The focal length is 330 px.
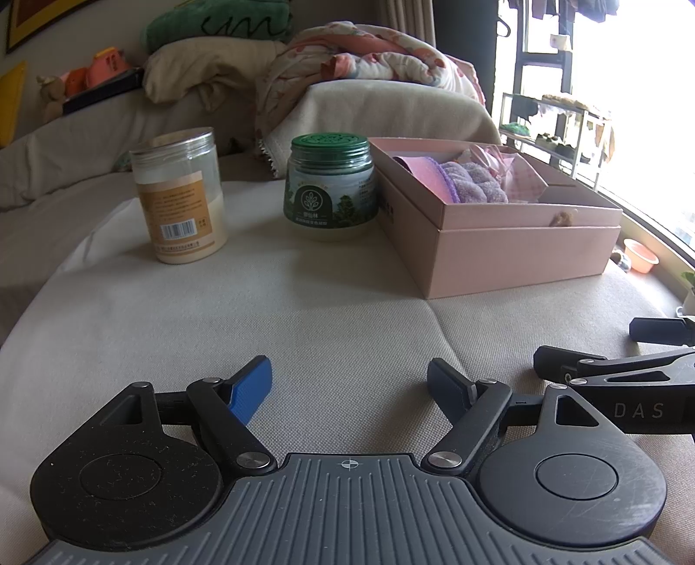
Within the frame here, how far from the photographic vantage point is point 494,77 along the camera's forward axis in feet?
2.73

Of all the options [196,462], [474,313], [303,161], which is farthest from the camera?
[303,161]

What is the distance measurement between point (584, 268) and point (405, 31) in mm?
799

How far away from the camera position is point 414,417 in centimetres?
14.2

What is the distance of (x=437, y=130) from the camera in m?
0.38

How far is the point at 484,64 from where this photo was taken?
0.80 metres

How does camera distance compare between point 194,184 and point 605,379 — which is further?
point 194,184

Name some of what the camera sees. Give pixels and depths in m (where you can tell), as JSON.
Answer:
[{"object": "clear plastic jar", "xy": [178, 196]}, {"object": "green-lidded jar", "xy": [330, 187], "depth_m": 0.243}]

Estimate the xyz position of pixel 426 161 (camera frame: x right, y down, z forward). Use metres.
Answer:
(0.063, -0.102, 0.243)

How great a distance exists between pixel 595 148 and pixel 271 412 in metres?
2.40

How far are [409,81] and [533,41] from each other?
2770mm

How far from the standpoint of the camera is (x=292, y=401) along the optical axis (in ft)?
0.49

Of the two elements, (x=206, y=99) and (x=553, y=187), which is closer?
(x=553, y=187)

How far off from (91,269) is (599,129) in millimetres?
2468

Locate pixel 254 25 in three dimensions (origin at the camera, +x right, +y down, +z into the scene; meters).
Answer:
(-0.274, -0.767, 0.689)

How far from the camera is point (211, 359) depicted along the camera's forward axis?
0.549 ft

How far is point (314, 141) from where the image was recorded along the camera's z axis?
9.63 inches

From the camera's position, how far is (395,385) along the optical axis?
0.16 meters
